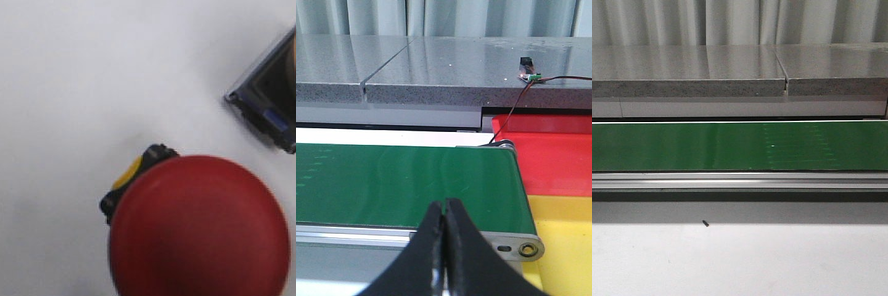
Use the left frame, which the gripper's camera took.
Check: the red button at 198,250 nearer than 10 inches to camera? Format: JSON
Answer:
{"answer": true}
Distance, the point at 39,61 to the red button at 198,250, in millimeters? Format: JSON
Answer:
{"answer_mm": 103}
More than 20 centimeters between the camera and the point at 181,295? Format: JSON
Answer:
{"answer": false}
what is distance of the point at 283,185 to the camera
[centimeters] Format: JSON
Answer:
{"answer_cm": 18.4}
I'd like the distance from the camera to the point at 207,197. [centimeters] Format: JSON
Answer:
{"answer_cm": 10.6}
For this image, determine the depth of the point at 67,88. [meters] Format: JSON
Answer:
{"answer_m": 0.180}
